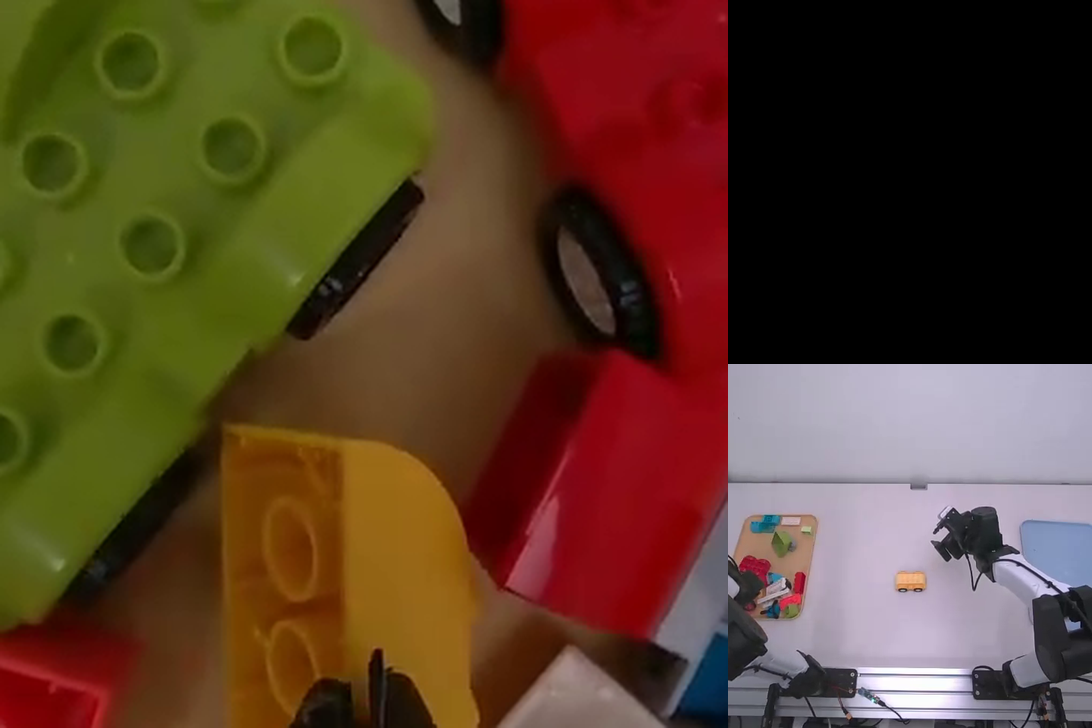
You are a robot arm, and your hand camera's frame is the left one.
Question: Measure how far the yellow block at (399,556) is from the gripper's fingertips.
a) 2.0 centimetres
b) 3.1 centimetres
c) 4.7 centimetres
d) 7.3 centimetres
Answer: a) 2.0 centimetres

